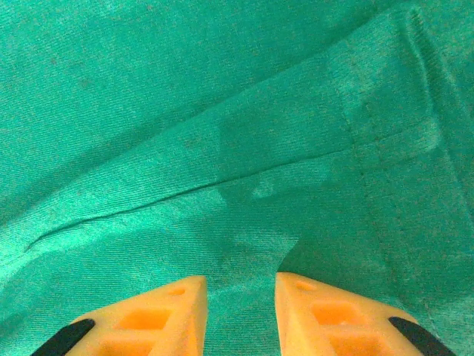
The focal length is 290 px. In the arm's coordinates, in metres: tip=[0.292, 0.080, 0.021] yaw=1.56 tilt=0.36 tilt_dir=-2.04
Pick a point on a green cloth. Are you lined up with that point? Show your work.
Green cloth: at (232, 141)
Spot straight below the gripper: (247, 276)
Gap right in the picture ≈ -0.004 m
Gap up in the picture ≈ 0.047 m
Picture right, in the arm's axes = (cos(yaw), sin(yaw)) = (cos(1.56), sin(1.56)) = (0.011, 1.000)
Picture up, in the arm's axes = (-sin(yaw), cos(yaw)) = (-1.000, 0.011)
Move = gap right × picture right + gap up × picture up = -0.004 × (0.011, 1.000) + 0.047 × (-1.000, 0.011) = (-0.047, -0.003) m
Target = tip + move = (0.292, 0.080) + (-0.047, -0.003) = (0.245, 0.077) m
Distance to move = √((-0.047)² + (-0.003)²) = 0.047 m
Lined up (within 0.02 m)? 0.047 ≥ 0.02, so no
